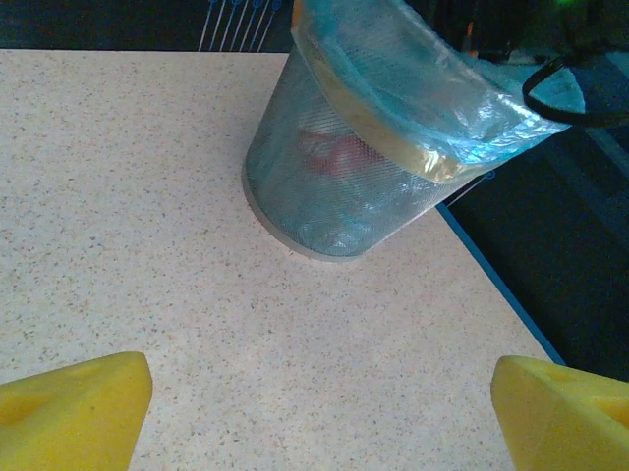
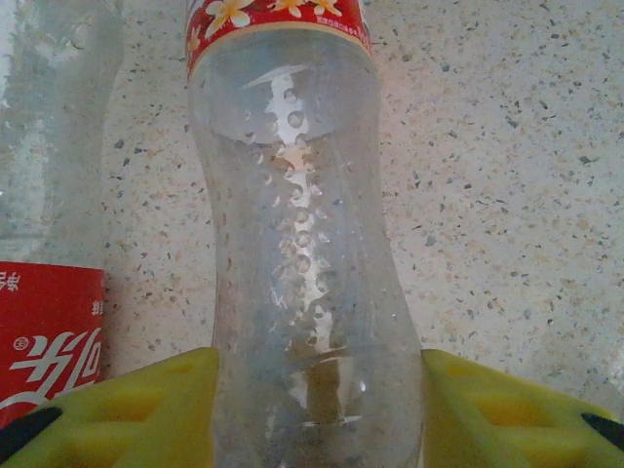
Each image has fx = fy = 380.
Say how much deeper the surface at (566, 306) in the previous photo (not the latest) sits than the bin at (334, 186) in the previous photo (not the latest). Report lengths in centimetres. 22.0 centimeters
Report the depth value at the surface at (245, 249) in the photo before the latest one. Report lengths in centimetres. 43.1 centimeters
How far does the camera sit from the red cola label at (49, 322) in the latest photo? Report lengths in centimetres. 10.6 centimeters
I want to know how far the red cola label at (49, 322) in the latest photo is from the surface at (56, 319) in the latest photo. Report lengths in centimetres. 0.2 centimeters
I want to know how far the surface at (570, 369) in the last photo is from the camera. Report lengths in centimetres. 13.3 centimeters
